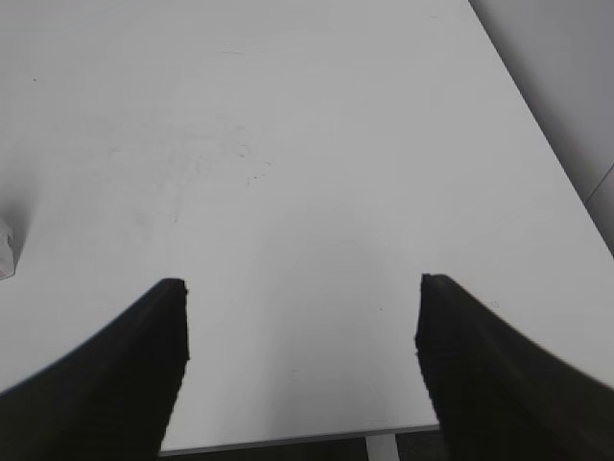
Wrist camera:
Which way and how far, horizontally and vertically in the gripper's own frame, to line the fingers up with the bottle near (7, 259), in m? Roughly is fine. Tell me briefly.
You'd move 0.24 m to the left and 0.12 m down.
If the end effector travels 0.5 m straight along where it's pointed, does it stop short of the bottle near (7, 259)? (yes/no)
No.
